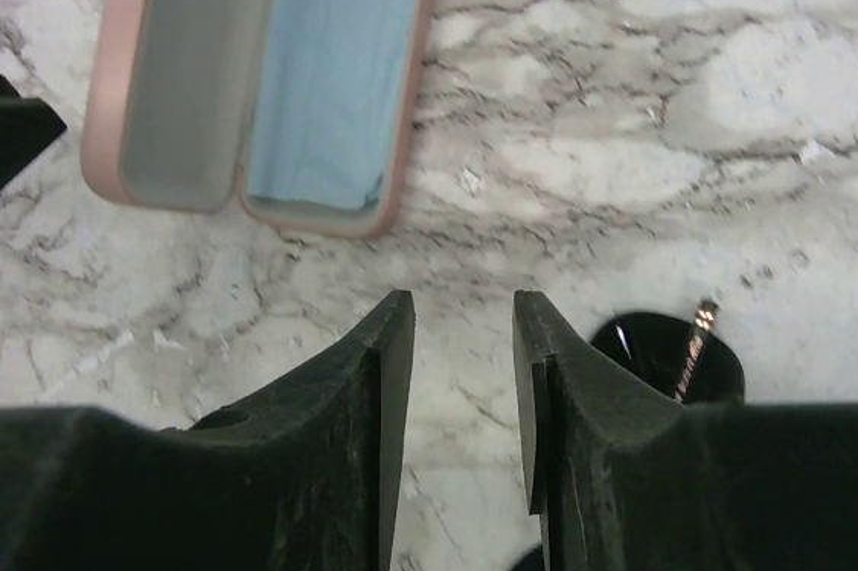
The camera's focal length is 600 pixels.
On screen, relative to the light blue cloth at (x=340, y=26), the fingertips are lower.
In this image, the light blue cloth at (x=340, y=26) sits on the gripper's left.
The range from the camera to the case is 0.243 meters.
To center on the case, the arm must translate left.
